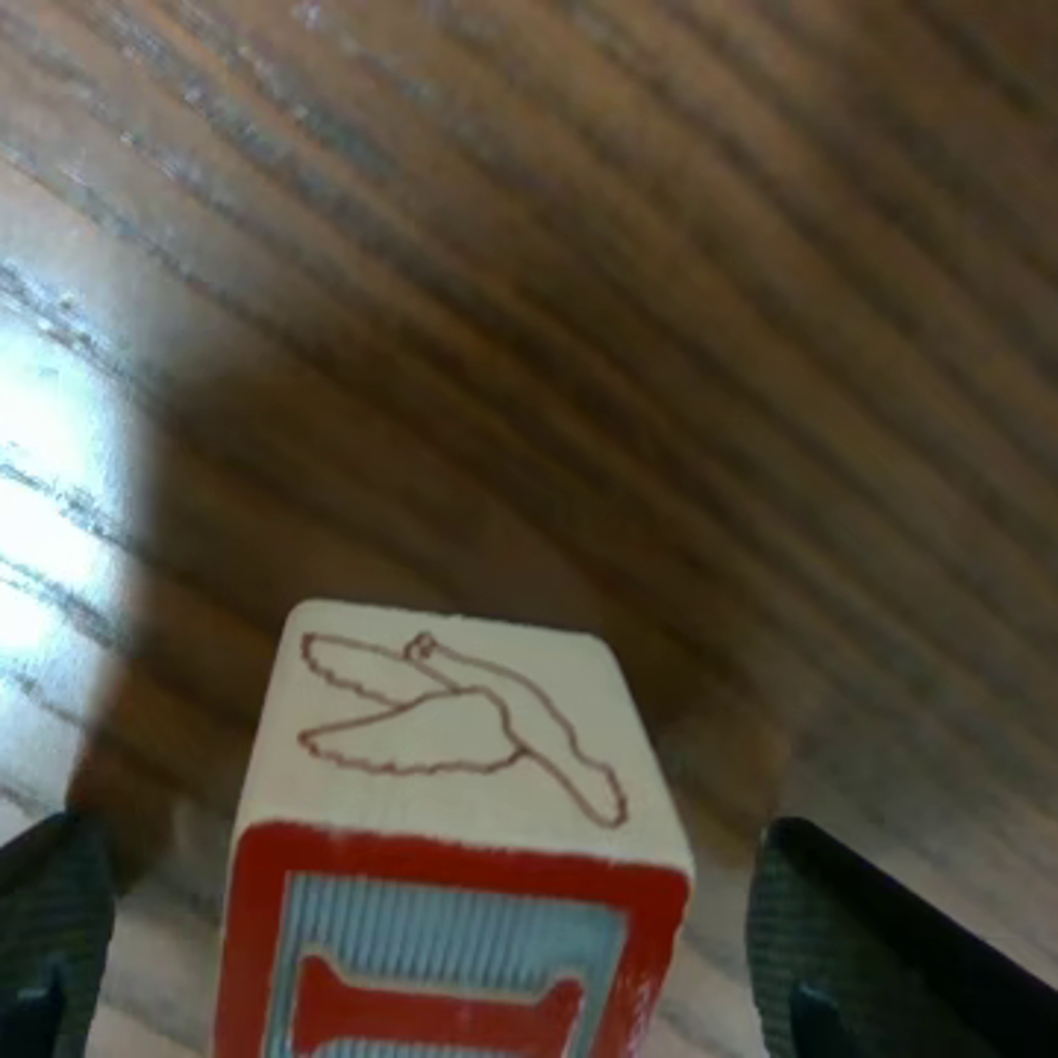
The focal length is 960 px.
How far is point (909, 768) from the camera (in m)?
0.095
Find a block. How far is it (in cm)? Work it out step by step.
Pixel: (462, 868)
Endpoints: (236, 826), (693, 867)
Size in pixels = sqrt((693 - 236)^2 + (867 - 826)^2) = 459 px
Actual size ≈ 2.9 cm
Distance = focal length * actual size / size in pixels = 960 * 2.9 / 459 = 6.1 cm
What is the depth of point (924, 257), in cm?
7.6
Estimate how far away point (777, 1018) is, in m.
0.089
